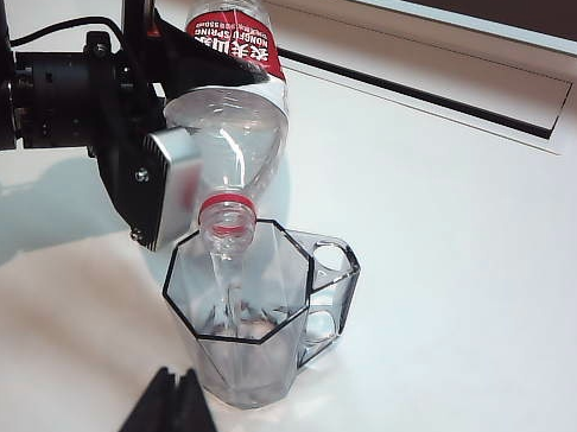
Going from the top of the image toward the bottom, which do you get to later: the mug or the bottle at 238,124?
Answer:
The mug.
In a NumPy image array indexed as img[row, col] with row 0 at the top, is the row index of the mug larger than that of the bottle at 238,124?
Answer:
Yes.
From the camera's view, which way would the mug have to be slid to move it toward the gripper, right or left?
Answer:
Left.
